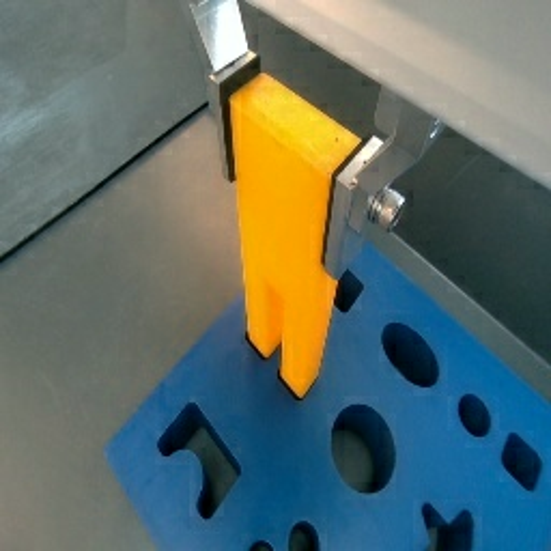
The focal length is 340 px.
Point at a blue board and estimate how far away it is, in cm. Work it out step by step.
Location: (459, 446)
Edge pixels: (147, 399), (541, 399)
Size in the image = 541 − 147 = 394 px
Physical size ≈ 27.5 cm
Distance = focal length × physical size / size in the image = 340 × 27.5 / 394 = 23.7 cm
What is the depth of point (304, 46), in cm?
38.6
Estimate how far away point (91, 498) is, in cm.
24.4
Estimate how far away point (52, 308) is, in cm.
30.7
